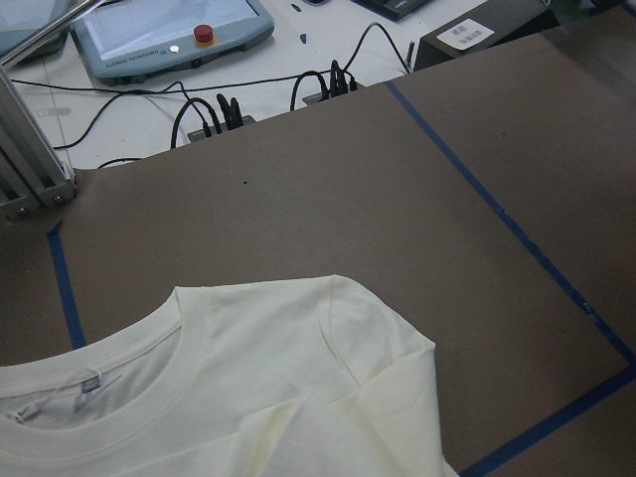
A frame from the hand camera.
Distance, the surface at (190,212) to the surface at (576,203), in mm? 355 millimeters
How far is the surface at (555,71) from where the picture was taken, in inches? 20.3 inches
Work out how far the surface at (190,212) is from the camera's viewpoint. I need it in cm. 41.1 centimeters
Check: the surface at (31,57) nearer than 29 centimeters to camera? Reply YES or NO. NO
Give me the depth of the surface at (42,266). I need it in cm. 38.1 centimeters
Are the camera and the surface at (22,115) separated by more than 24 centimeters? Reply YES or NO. YES
